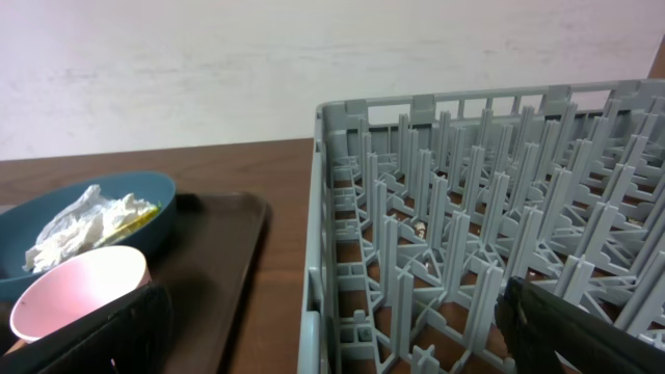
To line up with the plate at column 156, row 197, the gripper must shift left.
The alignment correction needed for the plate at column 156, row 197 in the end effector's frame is 22 cm to the left and 12 cm down.
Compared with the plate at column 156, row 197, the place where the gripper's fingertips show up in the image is lower.
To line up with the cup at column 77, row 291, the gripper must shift left.
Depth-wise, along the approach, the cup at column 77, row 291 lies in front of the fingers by 12 cm.
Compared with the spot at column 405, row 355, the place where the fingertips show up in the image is higher.
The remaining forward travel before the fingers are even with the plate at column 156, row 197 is 30 cm.
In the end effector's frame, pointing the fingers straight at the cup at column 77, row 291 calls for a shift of 18 cm to the left and 10 cm down.
